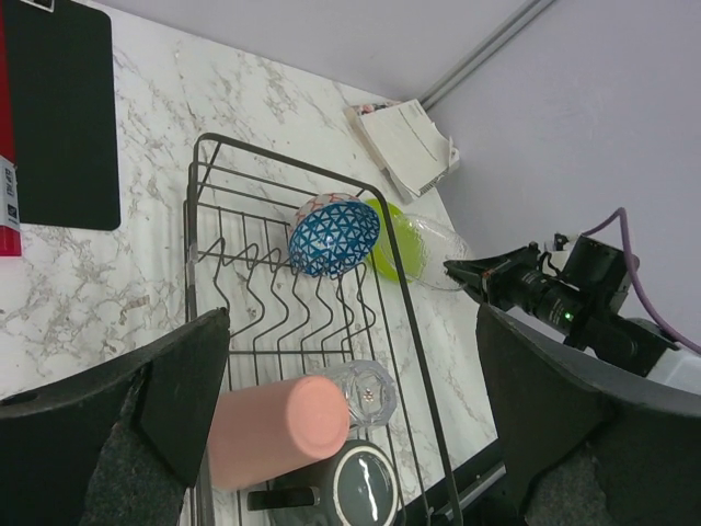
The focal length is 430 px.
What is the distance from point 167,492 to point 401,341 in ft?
1.812

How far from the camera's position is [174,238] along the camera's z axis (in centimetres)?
47.1

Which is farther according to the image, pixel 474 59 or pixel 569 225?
pixel 474 59

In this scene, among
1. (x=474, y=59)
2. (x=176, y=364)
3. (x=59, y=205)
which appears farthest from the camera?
(x=474, y=59)

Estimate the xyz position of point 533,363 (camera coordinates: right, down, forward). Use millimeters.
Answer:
(42, 23, 100)

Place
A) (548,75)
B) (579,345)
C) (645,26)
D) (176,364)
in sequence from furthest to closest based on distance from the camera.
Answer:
(548,75) > (645,26) > (579,345) > (176,364)

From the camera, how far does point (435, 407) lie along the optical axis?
23.65 inches

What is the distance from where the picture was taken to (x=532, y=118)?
2.712 feet

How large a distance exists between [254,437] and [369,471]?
116mm

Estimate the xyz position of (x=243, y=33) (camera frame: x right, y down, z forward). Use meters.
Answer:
(-0.175, -0.358, 0.660)

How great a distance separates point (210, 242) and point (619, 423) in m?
0.482

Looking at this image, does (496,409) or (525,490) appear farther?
(496,409)

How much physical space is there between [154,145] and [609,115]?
0.722m

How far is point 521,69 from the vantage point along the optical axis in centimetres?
83.5

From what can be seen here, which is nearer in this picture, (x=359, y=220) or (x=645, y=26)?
(x=359, y=220)

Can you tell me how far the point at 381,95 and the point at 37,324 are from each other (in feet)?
2.524

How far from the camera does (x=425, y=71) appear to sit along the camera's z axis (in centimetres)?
89.3

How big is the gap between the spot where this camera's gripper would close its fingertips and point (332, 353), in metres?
0.403

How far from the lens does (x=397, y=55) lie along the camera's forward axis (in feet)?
2.687

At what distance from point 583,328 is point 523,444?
1.428 ft

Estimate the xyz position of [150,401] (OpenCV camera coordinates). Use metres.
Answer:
(-0.045, 0.030, 0.093)

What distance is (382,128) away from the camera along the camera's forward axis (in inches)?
31.84

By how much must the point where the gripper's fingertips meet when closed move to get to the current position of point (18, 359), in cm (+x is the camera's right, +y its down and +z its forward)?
(-26.8, 5.7, 18.9)

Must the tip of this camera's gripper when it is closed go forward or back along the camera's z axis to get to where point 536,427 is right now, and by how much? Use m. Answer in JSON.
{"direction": "back", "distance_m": 0.050}

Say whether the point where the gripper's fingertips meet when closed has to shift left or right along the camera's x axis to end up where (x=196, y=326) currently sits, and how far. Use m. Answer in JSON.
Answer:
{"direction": "left", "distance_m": 0.045}

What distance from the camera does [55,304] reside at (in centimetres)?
37.1

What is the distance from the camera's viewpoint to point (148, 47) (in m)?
0.559
